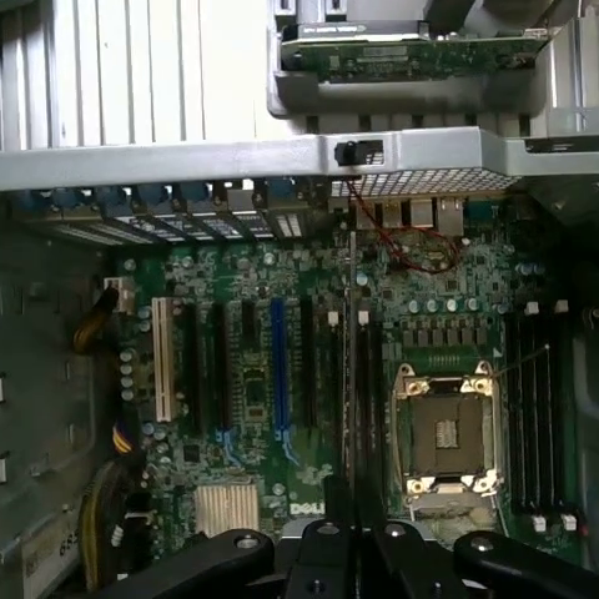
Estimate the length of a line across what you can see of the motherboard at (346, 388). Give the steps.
Real size ≈ 31.7 cm
Endpoints: (122, 400), (568, 377)
Size in pixels = √((568 - 122)² + (400 - 377)²) = 447 px
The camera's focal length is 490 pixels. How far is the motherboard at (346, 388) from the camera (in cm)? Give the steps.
Depth = focal length · real size / size in pixels = 490 · 31.7 / 447 = 34.7 cm
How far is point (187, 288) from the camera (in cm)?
35.4
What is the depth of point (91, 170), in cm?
20.2
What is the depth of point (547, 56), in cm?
36.8
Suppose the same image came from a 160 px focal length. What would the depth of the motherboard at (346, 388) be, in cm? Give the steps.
Depth = focal length · real size / size in pixels = 160 · 31.7 / 447 = 11.3 cm
